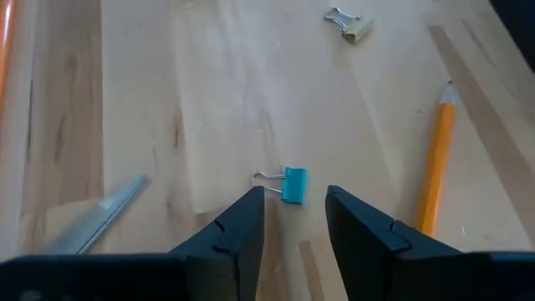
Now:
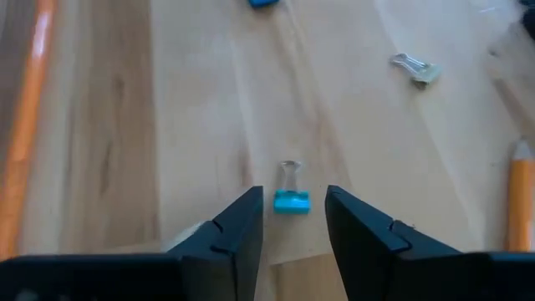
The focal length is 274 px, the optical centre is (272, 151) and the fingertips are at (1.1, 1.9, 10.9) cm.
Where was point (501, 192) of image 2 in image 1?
[424, 136]
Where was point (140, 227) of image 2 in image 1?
[86, 185]
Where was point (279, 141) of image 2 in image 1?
[211, 105]
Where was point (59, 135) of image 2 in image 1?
[22, 111]
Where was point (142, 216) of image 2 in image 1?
[89, 176]
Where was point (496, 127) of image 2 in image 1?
[426, 73]
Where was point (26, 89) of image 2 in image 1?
out of view
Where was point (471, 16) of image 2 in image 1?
out of view
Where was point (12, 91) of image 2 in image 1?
out of view
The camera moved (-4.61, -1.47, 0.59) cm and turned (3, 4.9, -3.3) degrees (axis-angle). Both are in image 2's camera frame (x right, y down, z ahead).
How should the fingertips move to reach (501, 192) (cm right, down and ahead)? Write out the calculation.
Match in image 1: (424, 136)
Lens distortion: small
Corrected for the turn = (424, 136) rotated by (-3, -4.9, 3.3) degrees = (395, 158)
Disparity in x = 395 - 501 = -106 px
Pixels from centre = 395 - 272 = 123 px
Depth = (focal length * move right - pixels from centre * move ahead) / disparity = (274 * (-4.61) - 123 * 0.59) / (-106) = (-1263.14 - 72.57) / (-106) = -1335.71 / (-106) = 12.6 cm
Right of the camera ~ 10.7 cm
Down from the camera ~ 1.9 cm
From the fingertips = (right, down, depth) - fingertips = (10.7, 1.9, 12.6) - (1.1, 1.9, 10.9) = (9.6, 0.0, 1.7) cm
Between the fingers? no
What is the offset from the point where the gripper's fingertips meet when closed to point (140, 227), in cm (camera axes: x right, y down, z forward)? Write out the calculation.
Match in image 1: (86, 185)
Lens distortion: small
Corrected for the turn = (86, 185) rotated by (-3, -4.9, 3.3) degrees = (46, 190)
Disparity in x = 46 - 140 = -94 px
Pixels from centre = 46 - 272 = -226 px
Depth = (focal length * move right - pixels from centre * move ahead) / disparity = (274 * (-4.61) - (-226) * 0.59) / (-94) = (-1263.14 - (-133.34)) / (-94) = -1129.8 / (-94) = 12.0 cm
Right of the camera = (x - centre x) * depth / focal length = (140 - 272) * 12.0 / 274 = -5.8 cm
Down from the camera = (y - centre y) * depth / focal length = (227 - 151) * 12.0 / 274 = 3.3 cm
From the fingertips = (right, down, depth) - fingertips = (-5.8, 3.3, 12.0) - (1.1, 1.9, 10.9) = (-6.9, 1.4, 1.1) cm
Between the fingers? no
